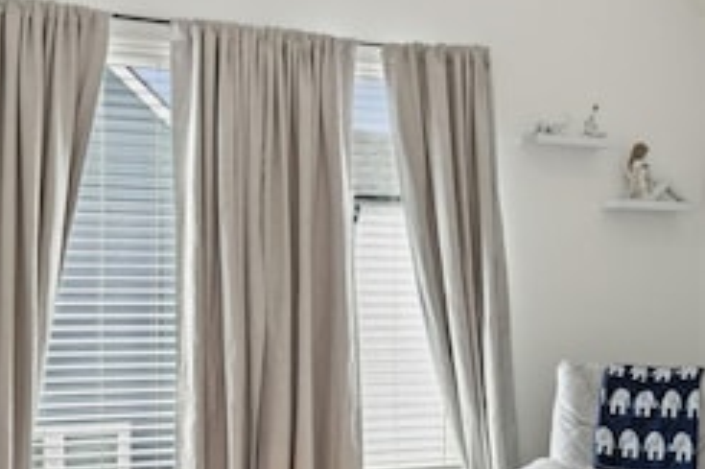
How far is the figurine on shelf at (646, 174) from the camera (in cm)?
405.5
